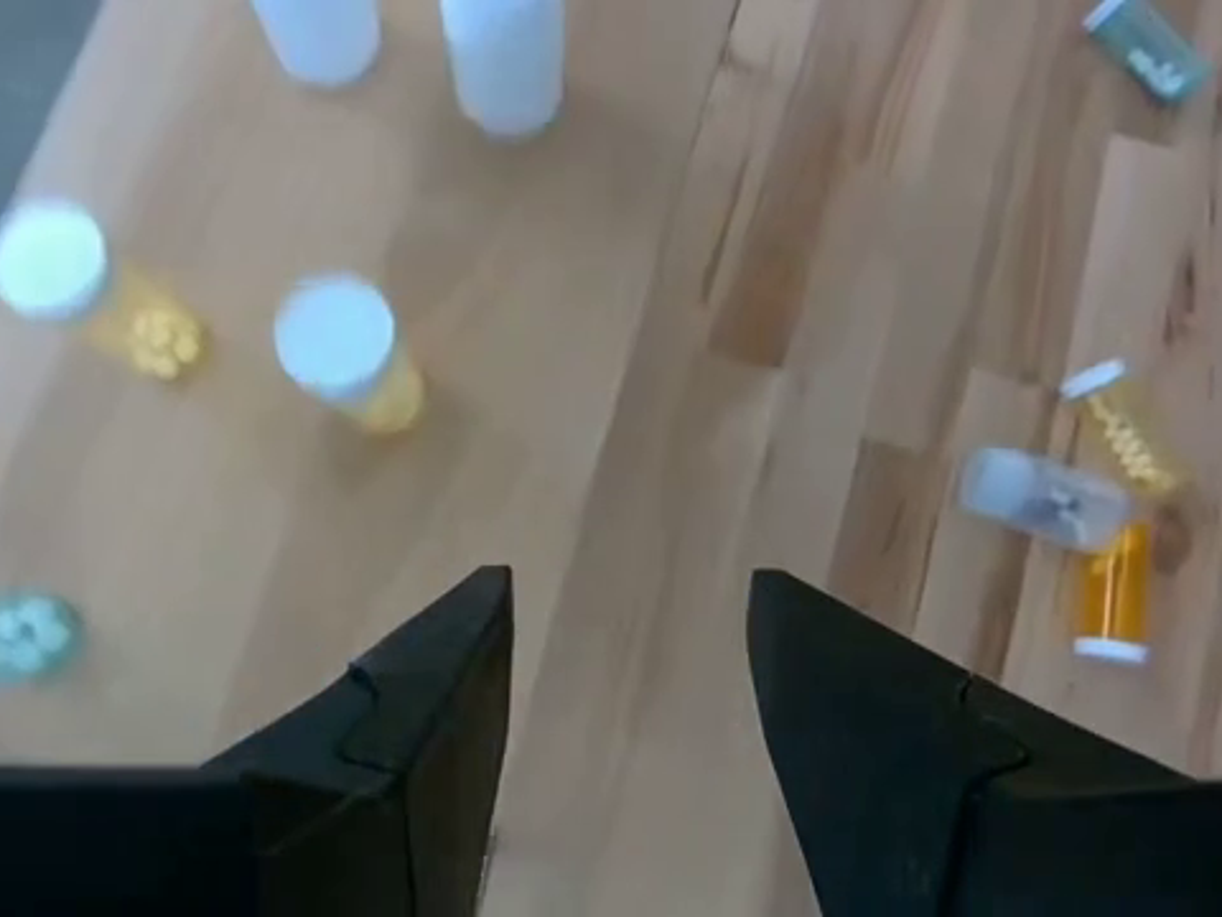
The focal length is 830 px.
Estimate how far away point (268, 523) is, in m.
0.236
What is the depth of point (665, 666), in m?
0.377
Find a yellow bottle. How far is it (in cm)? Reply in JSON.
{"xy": [59, 281], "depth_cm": 18.3}
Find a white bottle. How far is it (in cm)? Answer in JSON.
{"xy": [523, 52], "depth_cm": 22.2}
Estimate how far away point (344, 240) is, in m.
0.251
